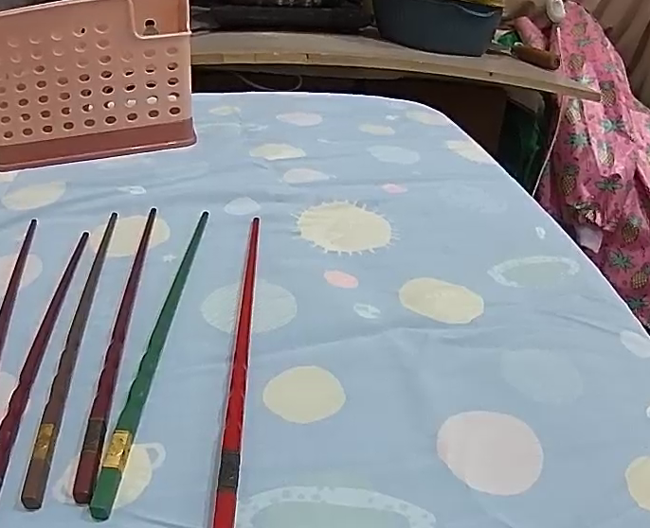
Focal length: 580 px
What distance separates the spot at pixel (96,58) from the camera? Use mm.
Roughly 455 mm.

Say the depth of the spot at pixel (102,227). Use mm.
Roughly 375 mm.

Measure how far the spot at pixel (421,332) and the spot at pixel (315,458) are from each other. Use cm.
Roughly 10.1 cm.

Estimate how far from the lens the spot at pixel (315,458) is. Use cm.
Roughly 22.1 cm.

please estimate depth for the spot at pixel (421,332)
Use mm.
Roughly 297 mm.

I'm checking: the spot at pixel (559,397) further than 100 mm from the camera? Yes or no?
Yes.

